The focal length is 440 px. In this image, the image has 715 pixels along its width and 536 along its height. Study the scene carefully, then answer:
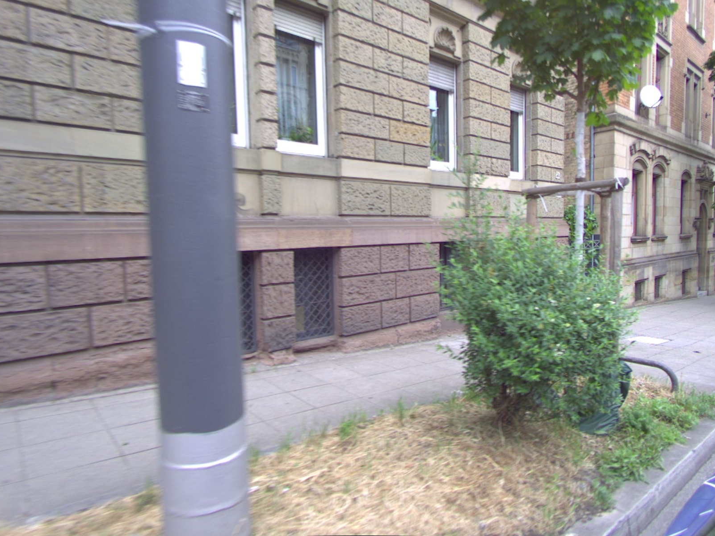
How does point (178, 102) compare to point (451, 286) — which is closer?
point (178, 102)

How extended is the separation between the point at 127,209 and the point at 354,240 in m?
2.73

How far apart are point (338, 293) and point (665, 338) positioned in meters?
6.24

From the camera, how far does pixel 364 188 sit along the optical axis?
6.10 m

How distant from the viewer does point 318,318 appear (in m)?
6.22

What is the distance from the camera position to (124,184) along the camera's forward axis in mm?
4182

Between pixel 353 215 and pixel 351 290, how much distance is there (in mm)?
975

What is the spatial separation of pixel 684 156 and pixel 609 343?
39.0 ft

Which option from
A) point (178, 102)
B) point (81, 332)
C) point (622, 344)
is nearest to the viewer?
point (178, 102)

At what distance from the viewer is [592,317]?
33.6 ft

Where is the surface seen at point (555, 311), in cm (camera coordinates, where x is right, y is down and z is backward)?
(424, 90, -945)

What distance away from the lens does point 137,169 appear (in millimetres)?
4248

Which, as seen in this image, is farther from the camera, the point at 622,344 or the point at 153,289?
the point at 622,344

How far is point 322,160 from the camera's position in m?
5.69

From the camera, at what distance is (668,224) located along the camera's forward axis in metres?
14.4

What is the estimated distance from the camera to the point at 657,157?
13507 mm

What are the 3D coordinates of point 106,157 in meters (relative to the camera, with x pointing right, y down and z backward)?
(-2.31, -0.98, -4.10)

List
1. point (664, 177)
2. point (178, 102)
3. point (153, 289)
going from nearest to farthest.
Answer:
point (178, 102), point (153, 289), point (664, 177)

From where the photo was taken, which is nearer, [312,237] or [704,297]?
[312,237]

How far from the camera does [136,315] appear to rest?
4.25m

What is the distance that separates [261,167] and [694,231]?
1763cm

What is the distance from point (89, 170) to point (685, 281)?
59.5 ft

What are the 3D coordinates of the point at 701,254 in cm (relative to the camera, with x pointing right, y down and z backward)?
(1309, -48, -1672)
